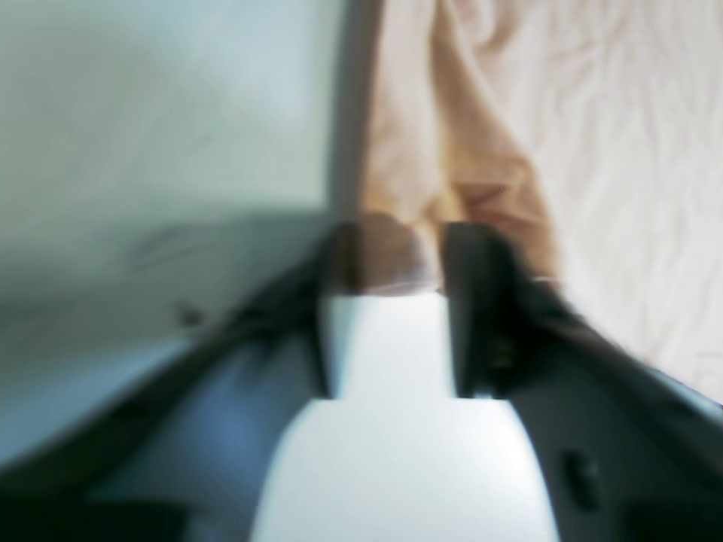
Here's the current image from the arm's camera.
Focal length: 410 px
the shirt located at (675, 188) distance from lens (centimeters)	21.8
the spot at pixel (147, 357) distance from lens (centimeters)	9.9
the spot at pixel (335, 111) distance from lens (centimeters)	11.7
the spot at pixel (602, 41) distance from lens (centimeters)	17.4
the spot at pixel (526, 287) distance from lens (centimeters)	8.2
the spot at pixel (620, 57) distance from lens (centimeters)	18.3
